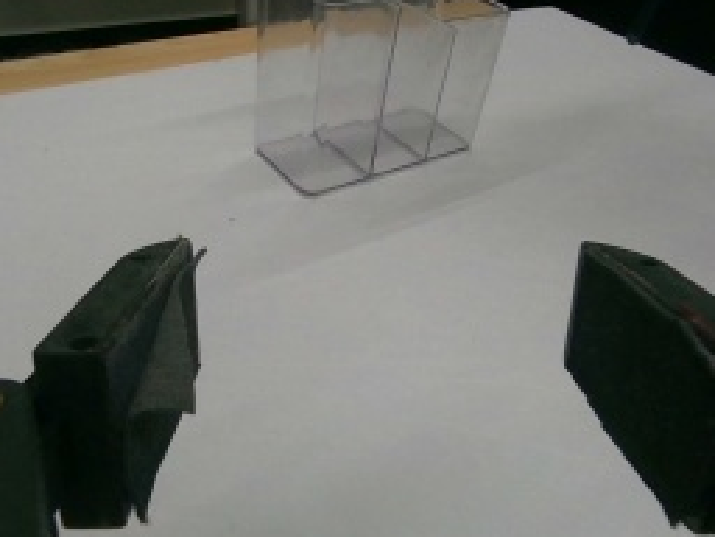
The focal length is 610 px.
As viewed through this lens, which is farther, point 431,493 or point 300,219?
point 300,219

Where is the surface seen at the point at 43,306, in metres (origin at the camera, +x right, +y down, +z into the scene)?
(-0.127, 0.015, 0.238)

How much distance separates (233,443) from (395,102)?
7.62 inches

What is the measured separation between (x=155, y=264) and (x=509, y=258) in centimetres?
24.2

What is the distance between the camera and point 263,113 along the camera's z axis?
1.070 feet

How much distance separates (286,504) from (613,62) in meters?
0.497

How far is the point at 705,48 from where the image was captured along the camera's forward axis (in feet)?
2.825

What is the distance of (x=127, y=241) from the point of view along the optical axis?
275 mm

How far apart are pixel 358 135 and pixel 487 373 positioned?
0.140 meters

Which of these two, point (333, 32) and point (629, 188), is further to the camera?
point (629, 188)

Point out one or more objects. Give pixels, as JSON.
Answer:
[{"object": "clear divided organizer", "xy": [375, 68]}]

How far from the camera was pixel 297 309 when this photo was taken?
258 millimetres

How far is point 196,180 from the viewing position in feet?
1.053

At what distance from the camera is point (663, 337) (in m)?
0.078

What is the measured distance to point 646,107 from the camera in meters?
0.473

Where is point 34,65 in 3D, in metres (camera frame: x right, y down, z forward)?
(-0.243, -0.153, 0.439)

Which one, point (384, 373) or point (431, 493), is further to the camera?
point (384, 373)

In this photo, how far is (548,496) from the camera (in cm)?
20.9
